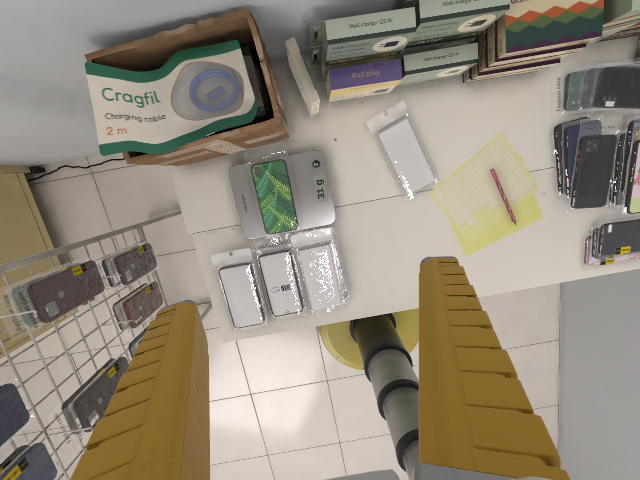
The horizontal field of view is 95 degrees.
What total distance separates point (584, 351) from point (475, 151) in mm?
1440

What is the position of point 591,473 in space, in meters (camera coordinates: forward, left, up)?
(1.547, -1.431, -1.231)

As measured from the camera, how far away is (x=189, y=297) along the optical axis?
1.476 m

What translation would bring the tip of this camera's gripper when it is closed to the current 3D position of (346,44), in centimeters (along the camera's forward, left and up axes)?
(29.5, -4.6, 34.1)

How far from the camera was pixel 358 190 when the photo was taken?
26.90 inches

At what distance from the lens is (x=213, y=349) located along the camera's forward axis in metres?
1.547

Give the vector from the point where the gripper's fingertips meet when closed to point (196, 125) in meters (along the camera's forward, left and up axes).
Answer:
(0.294, 0.188, 0.214)

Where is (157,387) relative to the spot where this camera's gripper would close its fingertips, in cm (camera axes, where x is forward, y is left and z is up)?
(-7.5, 4.5, -1.1)

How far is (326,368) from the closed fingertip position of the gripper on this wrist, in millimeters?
1575

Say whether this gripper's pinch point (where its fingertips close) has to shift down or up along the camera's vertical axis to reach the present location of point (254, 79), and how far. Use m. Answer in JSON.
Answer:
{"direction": "up", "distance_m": 0.294}

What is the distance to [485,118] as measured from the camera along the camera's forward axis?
655 millimetres

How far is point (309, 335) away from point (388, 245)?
98.9cm

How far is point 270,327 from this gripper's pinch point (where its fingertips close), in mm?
635

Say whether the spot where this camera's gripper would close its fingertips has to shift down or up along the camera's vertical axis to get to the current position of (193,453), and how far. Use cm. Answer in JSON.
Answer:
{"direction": "down", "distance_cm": 2.1}

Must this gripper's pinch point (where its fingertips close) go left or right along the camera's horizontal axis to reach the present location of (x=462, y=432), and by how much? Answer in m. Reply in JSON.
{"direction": "right", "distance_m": 0.033}

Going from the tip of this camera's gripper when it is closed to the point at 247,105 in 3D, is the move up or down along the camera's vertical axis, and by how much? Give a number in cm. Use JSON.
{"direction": "up", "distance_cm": 24.4}

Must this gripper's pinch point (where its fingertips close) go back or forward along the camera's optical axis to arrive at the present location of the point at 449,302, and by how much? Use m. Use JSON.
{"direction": "back", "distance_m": 0.059}

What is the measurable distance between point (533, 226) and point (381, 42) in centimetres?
56.4

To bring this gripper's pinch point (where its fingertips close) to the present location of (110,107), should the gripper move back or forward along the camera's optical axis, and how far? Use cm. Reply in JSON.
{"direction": "forward", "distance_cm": 25.5}

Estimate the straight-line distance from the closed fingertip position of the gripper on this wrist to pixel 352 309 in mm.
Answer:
611
